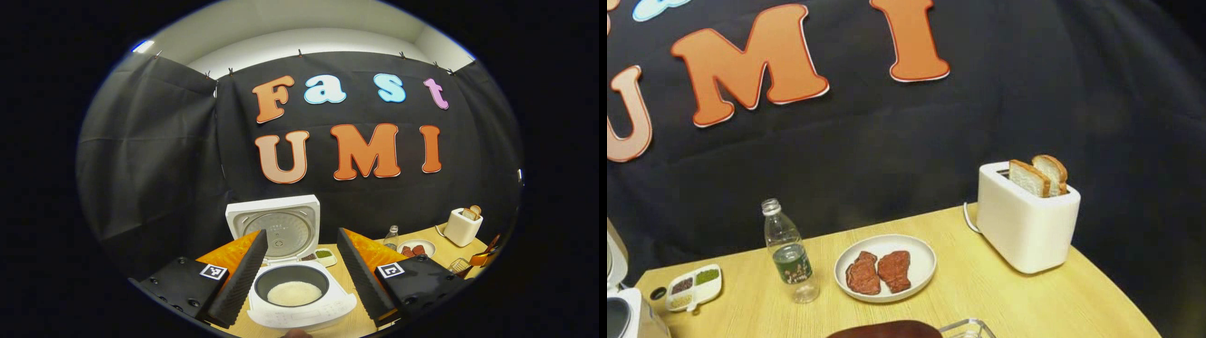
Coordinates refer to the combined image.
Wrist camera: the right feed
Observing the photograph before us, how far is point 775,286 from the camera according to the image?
521 mm

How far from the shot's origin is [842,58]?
655 mm

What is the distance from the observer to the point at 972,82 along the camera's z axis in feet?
2.460

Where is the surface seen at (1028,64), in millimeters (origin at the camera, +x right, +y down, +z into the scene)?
(381, -368, 767)

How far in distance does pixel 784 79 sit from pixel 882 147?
0.311 m

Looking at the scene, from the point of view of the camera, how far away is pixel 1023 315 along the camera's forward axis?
39.8 centimetres

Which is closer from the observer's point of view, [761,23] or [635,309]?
[635,309]

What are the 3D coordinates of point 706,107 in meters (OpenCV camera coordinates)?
(-0.480, -0.207, 0.603)

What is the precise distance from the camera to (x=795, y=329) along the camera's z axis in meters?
0.400

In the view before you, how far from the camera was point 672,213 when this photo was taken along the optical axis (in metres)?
0.666

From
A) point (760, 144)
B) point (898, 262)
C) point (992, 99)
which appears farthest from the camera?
point (992, 99)

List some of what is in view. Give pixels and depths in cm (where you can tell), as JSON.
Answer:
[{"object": "wooden table", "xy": [1059, 325], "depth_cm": 36.2}, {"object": "white toaster", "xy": [1026, 214], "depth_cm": 45.7}, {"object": "small divided dish", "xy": [695, 286], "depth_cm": 50.2}, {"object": "water bottle", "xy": [789, 251]}]

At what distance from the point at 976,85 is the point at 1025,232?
47.0cm

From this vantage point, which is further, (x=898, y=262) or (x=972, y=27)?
(x=972, y=27)

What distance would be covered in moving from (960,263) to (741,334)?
0.455 m

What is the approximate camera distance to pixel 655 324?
26.9 cm

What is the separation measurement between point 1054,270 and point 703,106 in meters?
0.904

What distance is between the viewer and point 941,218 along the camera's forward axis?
755 millimetres
